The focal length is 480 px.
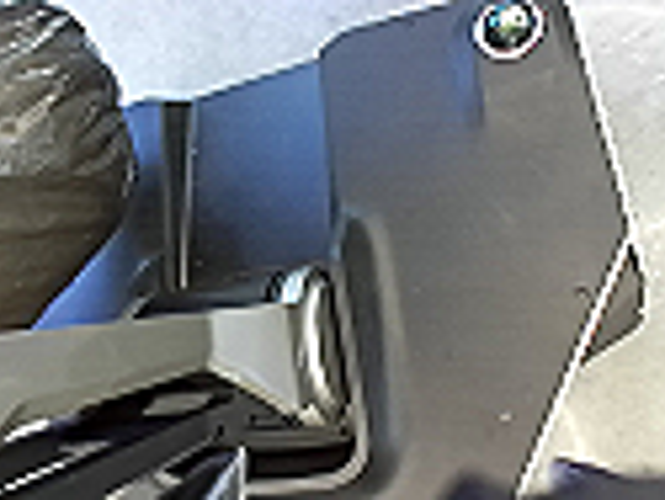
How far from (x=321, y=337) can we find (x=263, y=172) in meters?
0.210

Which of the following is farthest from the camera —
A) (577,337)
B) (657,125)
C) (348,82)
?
(657,125)

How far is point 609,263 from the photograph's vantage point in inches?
14.23

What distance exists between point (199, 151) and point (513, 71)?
32.5 centimetres

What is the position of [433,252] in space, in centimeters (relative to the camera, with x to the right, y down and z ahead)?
(8.4, 0.2, 40.2)

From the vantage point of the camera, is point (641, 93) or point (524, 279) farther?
point (641, 93)

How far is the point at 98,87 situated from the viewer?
37.1 cm

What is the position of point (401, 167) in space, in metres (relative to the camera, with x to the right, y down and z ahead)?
(0.061, -0.073, 0.424)

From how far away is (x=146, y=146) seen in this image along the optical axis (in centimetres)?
52.7

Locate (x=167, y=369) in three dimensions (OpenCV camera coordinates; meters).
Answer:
(-0.078, 0.057, 0.228)

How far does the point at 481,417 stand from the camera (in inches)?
14.54

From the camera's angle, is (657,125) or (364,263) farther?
(657,125)

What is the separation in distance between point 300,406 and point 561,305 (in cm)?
21.0

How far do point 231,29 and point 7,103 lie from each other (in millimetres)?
548

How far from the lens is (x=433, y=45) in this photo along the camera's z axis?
43.3 cm

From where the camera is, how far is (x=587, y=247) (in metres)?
0.369

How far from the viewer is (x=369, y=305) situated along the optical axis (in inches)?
15.90

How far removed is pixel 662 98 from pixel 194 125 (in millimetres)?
571

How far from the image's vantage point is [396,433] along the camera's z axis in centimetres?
38.2

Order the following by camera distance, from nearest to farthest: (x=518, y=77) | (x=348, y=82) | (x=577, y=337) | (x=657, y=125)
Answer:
1. (x=577, y=337)
2. (x=518, y=77)
3. (x=348, y=82)
4. (x=657, y=125)

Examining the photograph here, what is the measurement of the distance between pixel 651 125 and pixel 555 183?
329mm

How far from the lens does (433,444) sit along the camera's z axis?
1.229ft
